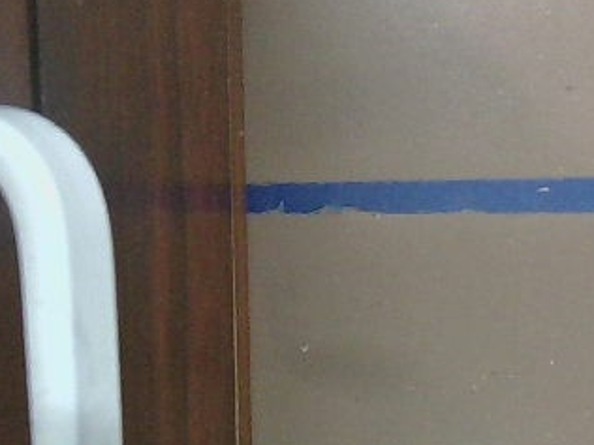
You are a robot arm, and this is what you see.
### Estimate how far from the lens the surface at (506, 442) is. (Unit: centimetres) Round it. Digits only.
26

### For this image, determine the depth of the surface at (284, 250). (Unit: centimetres) Round it. Digits only.
27

### What's the as-the-crow-flies distance from the surface at (506, 442) to the surface at (480, 72), in centimetres? Round it. Digits only.
11

### What depth would a depth sensor at the camera report for the surface at (480, 72), in centimetres? Round it. Digits only.
25

### Estimate depth: the surface at (329, 179). (Unit: centimetres) Round it. Digits only.
27

### Is the surface at (531, 23) out past 10 centimetres from the camera?
yes

### From the camera, how far is the surface at (587, 342), in centimetres? Round it. Digits only.
25

